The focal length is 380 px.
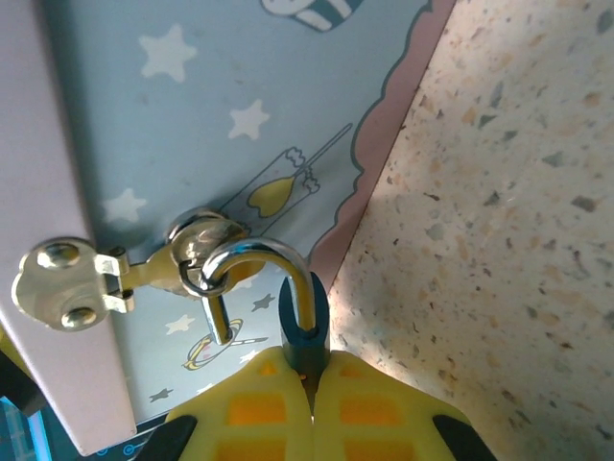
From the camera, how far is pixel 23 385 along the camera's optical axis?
22.2 centimetres

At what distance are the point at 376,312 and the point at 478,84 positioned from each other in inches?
2.32

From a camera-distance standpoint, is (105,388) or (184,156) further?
(105,388)

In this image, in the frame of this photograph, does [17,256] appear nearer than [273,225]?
Yes

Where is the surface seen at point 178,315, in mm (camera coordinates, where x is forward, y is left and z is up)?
(95, 33, -21)

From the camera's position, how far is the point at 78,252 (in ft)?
0.214

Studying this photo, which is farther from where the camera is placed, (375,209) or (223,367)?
(223,367)

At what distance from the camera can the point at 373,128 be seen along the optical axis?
0.250ft

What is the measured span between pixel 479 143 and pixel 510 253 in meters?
0.019

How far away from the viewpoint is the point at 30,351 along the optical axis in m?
0.079

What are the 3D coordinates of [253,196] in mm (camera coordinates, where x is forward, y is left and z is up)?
(77, 11, 8)

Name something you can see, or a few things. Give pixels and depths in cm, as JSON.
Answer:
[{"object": "blue tin", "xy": [145, 115], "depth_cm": 5.4}, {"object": "padlock", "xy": [305, 331], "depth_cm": 8.1}]

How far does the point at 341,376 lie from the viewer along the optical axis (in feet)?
0.255

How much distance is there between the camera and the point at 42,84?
1.77 inches

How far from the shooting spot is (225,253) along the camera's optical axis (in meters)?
0.074

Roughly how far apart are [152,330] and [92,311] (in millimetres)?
22

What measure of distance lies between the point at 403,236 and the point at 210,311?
46mm

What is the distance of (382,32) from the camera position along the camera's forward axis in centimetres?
6.1
